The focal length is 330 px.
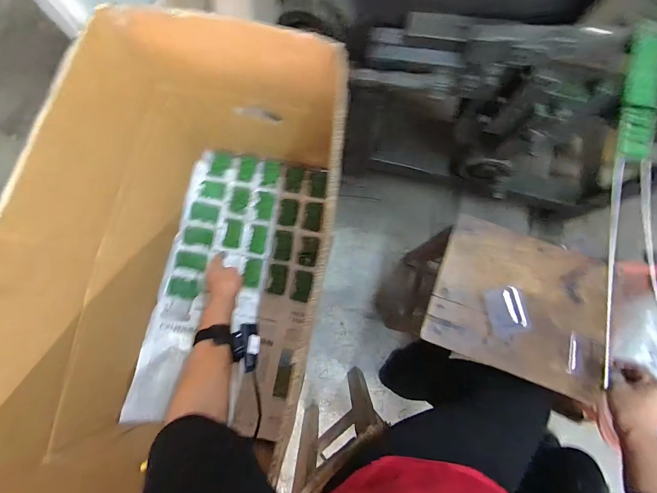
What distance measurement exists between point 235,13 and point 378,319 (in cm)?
93.8

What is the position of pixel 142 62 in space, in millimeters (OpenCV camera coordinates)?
(-268, -265, 477)

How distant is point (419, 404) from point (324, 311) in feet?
1.305

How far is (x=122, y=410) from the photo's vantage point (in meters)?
0.613

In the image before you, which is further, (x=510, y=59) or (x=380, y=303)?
(x=380, y=303)

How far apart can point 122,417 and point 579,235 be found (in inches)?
53.99

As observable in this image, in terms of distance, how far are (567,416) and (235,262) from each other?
3.169 feet

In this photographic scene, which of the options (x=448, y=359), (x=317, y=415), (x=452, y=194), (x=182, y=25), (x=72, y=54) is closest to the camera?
(x=72, y=54)

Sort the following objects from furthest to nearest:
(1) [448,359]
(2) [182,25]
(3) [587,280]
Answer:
1. (1) [448,359]
2. (3) [587,280]
3. (2) [182,25]

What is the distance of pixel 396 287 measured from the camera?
1082mm

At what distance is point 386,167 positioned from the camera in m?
1.052

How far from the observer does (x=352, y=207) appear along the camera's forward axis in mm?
1086

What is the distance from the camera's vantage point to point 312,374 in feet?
3.479

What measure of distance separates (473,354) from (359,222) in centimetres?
58.3

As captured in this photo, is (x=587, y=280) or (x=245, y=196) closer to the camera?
(x=587, y=280)

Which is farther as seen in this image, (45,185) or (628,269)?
(628,269)

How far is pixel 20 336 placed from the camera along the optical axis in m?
0.407

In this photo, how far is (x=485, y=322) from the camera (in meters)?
0.612

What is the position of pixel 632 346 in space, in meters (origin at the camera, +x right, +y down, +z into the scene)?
(0.610, 0.202, 0.662)

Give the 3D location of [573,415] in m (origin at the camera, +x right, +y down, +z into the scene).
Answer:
(0.649, 0.448, 0.875)

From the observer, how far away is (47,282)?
1.436ft

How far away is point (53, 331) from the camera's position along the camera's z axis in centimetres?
45.5

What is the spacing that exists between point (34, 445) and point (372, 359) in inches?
33.05
